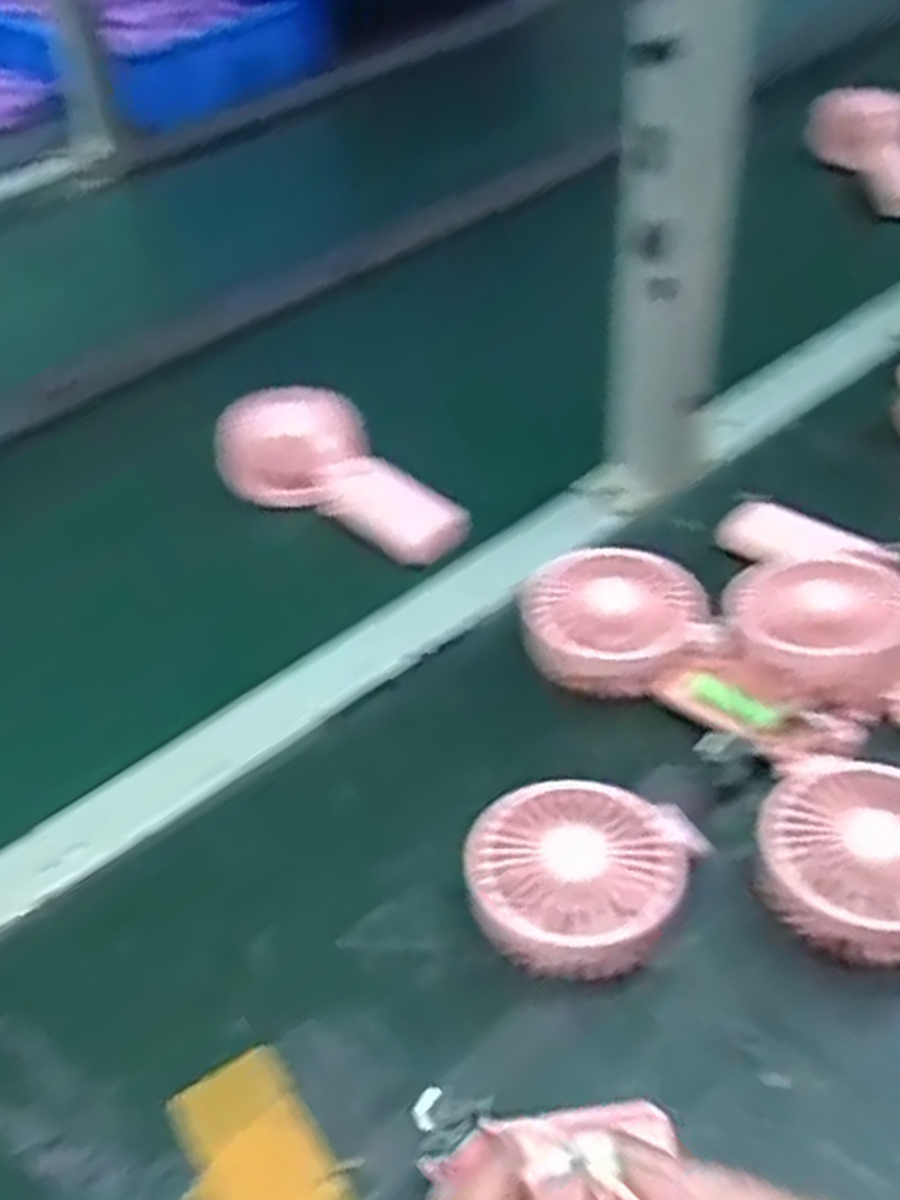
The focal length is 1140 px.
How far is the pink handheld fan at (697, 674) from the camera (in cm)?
59.7
